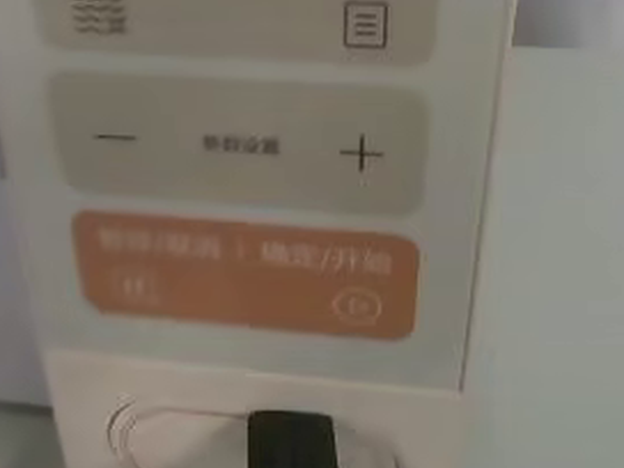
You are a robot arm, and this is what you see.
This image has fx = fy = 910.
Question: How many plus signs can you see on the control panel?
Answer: There is one plus sign.

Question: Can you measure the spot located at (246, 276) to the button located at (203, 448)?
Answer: 4.7 cm

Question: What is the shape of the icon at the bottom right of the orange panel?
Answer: Oval

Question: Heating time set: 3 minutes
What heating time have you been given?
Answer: The heating time is set to 3 minutes.

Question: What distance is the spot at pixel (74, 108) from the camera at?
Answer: 13.8 cm

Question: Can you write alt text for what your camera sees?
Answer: A slightly blurry close-up of a pale appliance control panel with Chinese labels, beige and orange touch areas, and a black object at the bottom edge.

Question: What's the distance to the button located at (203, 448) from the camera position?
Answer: 18.4 cm

